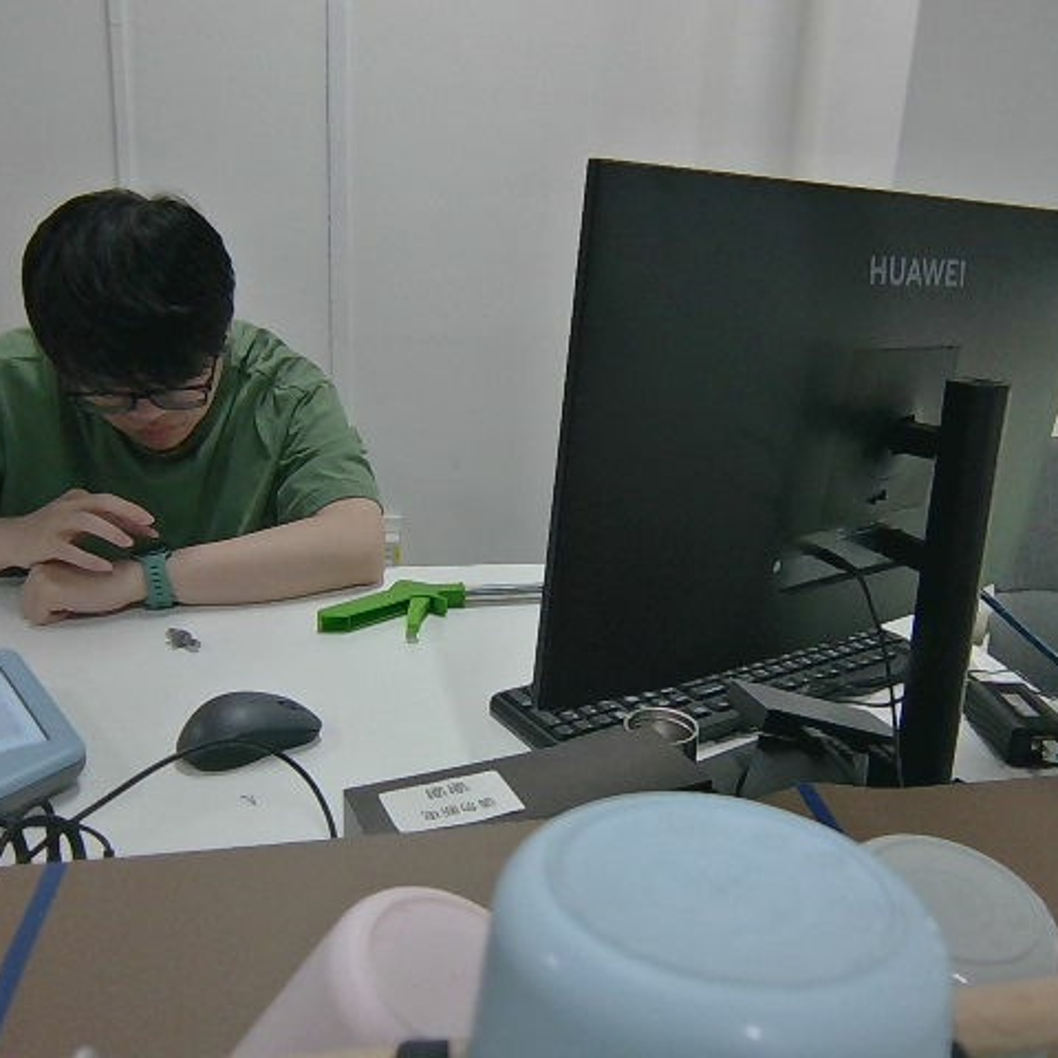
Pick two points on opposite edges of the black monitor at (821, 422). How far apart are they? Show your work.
Real size ≈ 30.9 cm
Opposite edges: (798, 643), (847, 187)
Apparent size = √((847 - 798)² + (643 - 187)²) = 459 px
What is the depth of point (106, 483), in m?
1.178
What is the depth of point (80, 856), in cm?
58.9
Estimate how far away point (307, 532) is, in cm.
111.5
